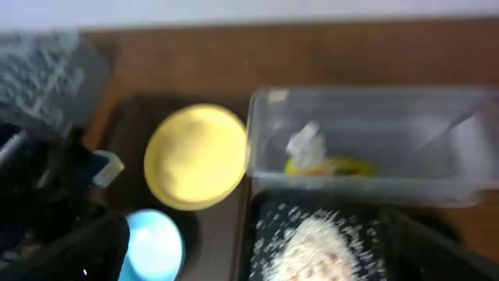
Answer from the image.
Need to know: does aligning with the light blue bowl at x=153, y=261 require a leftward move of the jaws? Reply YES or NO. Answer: YES
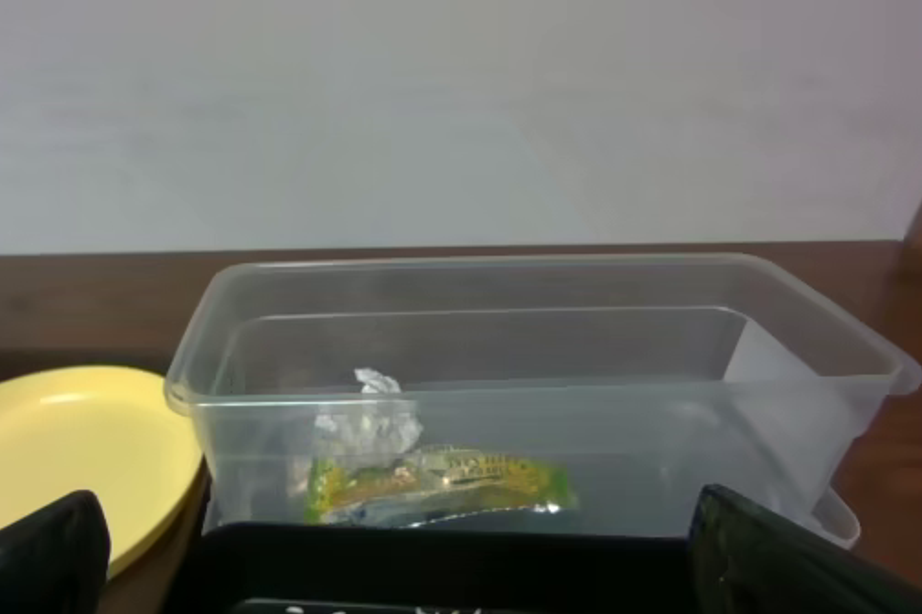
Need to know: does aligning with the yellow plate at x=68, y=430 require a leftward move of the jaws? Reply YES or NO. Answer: YES
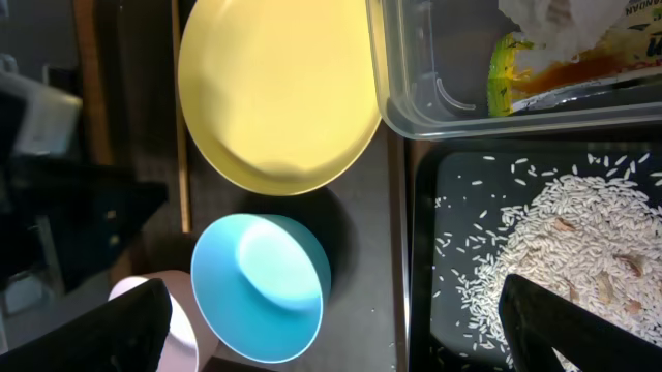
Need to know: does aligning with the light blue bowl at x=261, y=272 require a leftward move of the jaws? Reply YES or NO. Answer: YES
